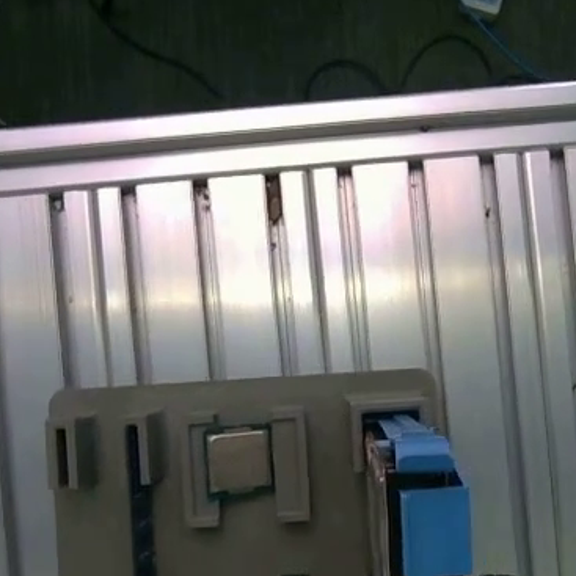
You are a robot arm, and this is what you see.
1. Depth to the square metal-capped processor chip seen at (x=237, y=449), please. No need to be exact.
33 cm.
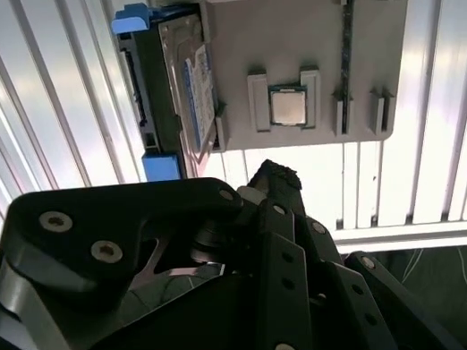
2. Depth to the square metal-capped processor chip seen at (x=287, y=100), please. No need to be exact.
33 cm.
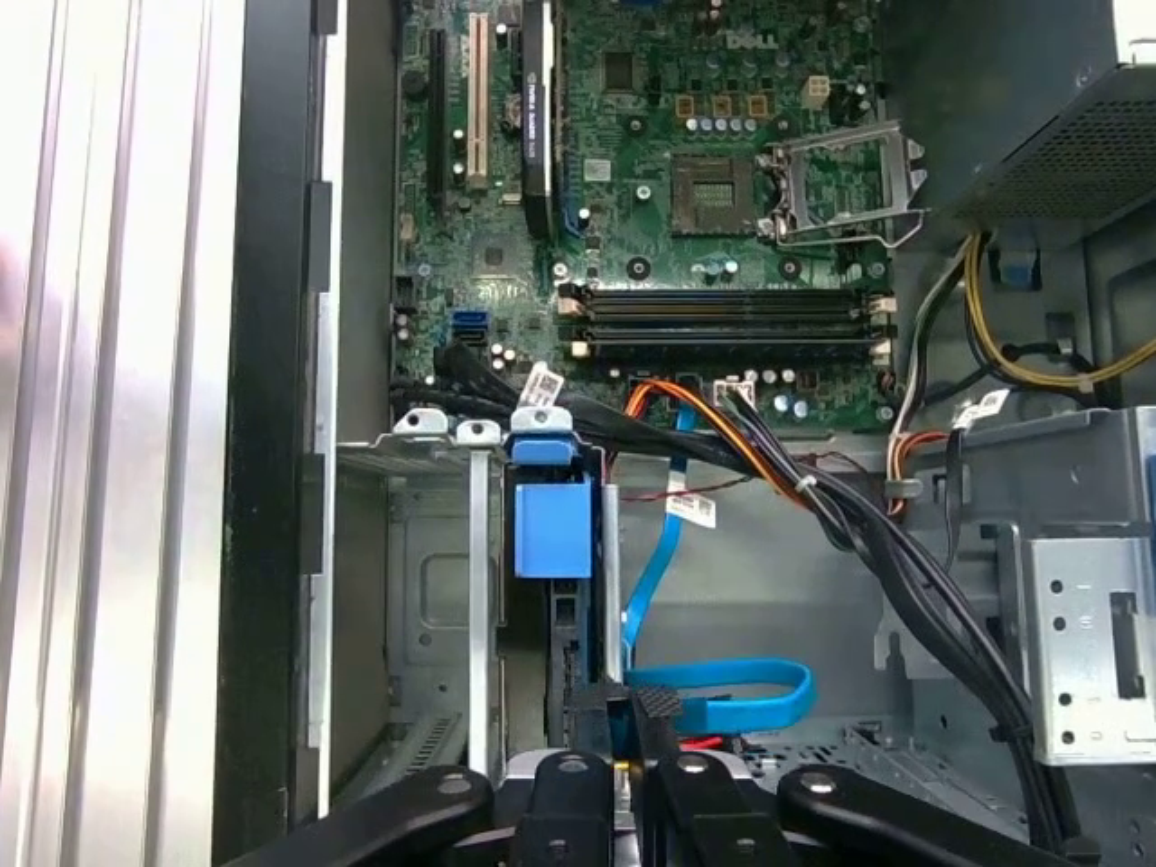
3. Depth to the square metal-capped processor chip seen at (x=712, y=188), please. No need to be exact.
36 cm.
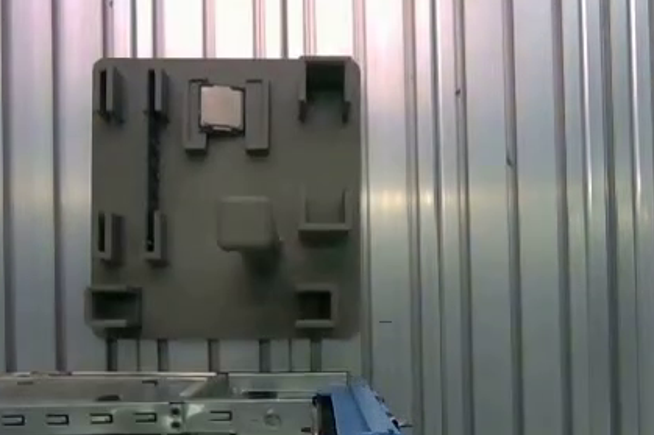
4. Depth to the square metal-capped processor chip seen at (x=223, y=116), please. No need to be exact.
47 cm.
